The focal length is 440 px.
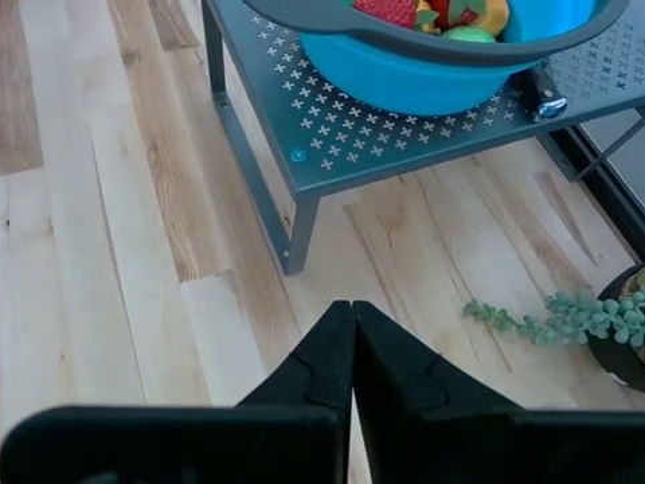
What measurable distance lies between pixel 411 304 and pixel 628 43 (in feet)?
0.843

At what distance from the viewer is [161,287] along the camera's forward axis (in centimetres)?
34.6

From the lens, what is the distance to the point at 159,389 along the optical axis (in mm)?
311

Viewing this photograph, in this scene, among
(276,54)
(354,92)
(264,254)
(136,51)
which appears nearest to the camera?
(354,92)

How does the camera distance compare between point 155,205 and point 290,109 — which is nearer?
point 290,109

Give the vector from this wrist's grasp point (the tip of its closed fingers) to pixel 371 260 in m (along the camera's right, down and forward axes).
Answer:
(0.034, -0.003, 0.271)

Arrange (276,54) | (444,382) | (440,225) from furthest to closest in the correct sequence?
1. (440,225)
2. (276,54)
3. (444,382)

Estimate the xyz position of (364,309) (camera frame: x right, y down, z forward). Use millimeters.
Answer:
(10, 15, 99)

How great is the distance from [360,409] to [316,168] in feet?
0.578

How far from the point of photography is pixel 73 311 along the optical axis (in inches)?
12.94

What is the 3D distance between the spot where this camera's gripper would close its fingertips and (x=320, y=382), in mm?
46

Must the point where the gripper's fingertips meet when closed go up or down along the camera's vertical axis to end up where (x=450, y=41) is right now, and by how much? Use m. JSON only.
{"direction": "up", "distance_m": 0.105}

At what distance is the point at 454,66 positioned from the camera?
20.5cm

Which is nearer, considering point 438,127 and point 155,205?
point 438,127

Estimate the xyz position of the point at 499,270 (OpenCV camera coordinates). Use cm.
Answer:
(15.7, 2.6, 39.1)

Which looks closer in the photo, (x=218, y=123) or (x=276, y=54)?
(x=276, y=54)

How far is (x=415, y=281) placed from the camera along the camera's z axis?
1.233 feet

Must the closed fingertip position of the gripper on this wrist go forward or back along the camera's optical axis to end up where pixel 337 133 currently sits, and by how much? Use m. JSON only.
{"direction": "forward", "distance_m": 0.153}

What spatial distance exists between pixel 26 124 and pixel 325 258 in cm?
30.7

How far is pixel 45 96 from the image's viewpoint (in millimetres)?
415

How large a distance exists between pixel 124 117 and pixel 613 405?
49.4 cm

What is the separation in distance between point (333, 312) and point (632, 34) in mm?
379

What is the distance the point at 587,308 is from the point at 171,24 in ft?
1.604

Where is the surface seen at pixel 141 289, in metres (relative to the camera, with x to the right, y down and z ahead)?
(-0.144, 0.038, 0.343)

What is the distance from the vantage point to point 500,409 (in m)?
0.057

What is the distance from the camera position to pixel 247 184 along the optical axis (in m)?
0.398

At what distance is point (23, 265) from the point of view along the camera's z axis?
0.339 m
